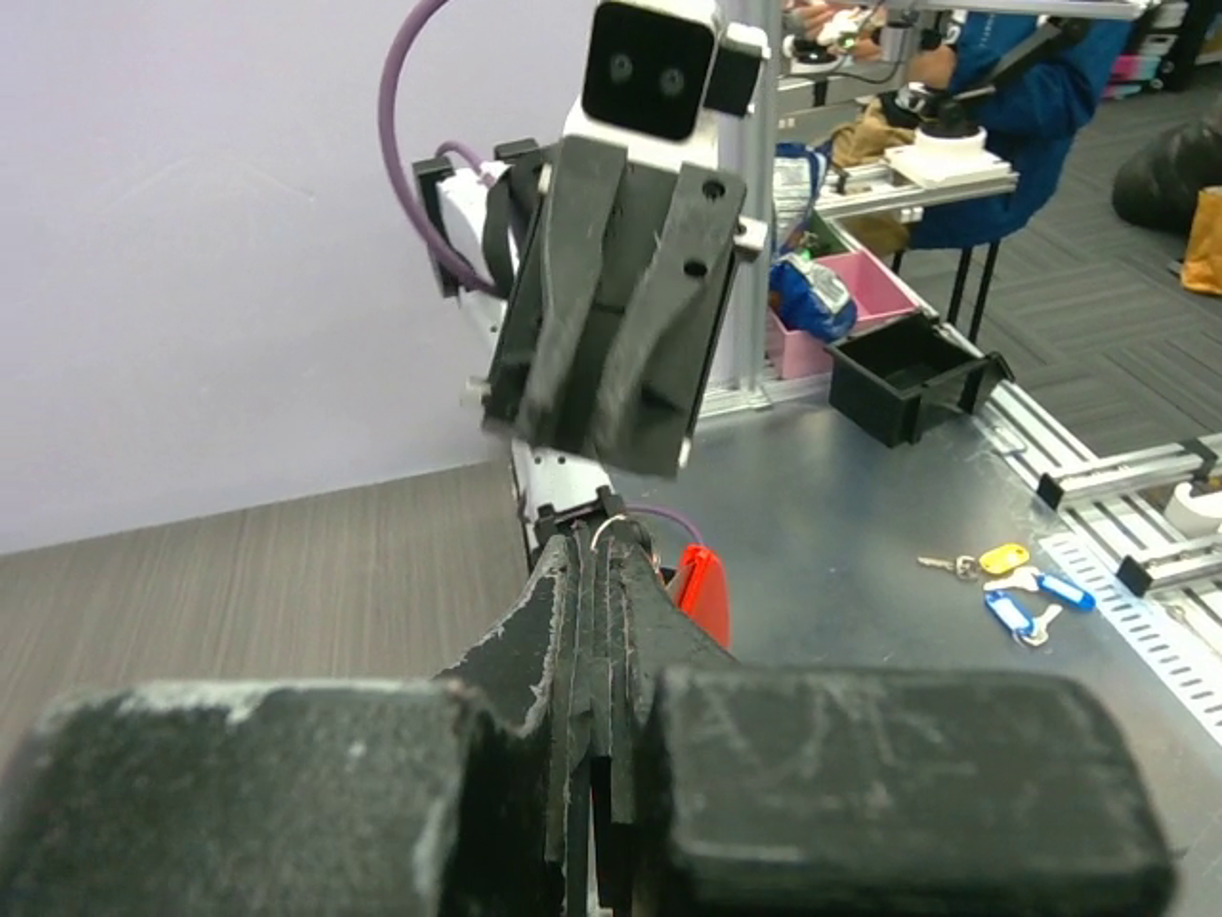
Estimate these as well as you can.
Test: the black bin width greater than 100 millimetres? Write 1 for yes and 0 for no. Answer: 1
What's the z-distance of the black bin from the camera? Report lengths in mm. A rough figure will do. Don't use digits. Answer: Eight hundred eighty-four millimetres
